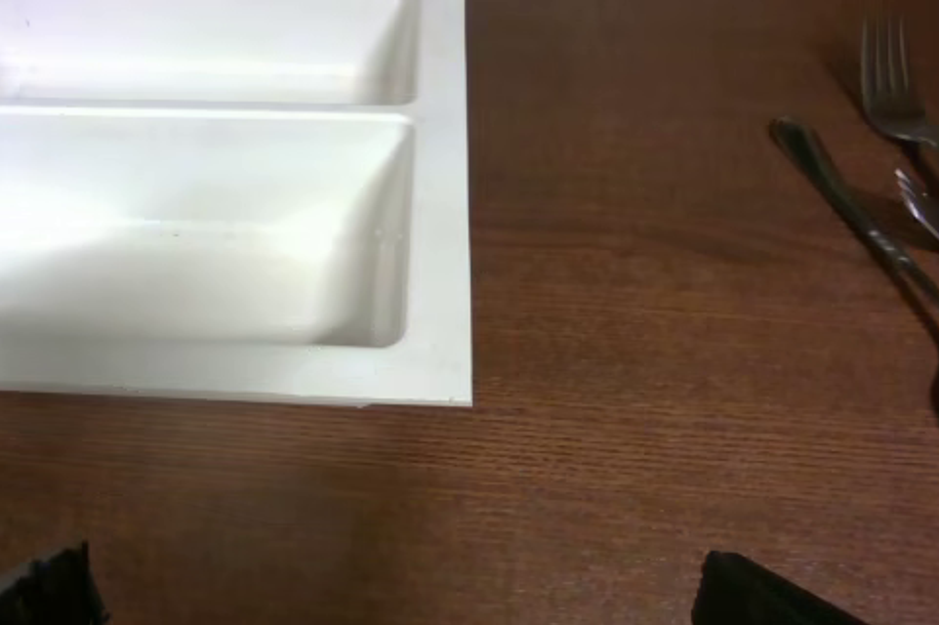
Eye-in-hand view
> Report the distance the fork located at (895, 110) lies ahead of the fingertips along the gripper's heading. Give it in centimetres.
24.1 cm
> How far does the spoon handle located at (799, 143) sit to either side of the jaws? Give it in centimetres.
18.2 cm to the right
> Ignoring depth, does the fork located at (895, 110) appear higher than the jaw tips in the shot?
yes
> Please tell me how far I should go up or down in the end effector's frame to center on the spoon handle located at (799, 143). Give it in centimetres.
3.8 cm up
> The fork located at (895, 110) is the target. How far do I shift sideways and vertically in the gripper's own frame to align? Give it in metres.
0.234 m to the right; 0.051 m up
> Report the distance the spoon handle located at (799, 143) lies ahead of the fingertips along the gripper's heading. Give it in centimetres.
22.3 cm
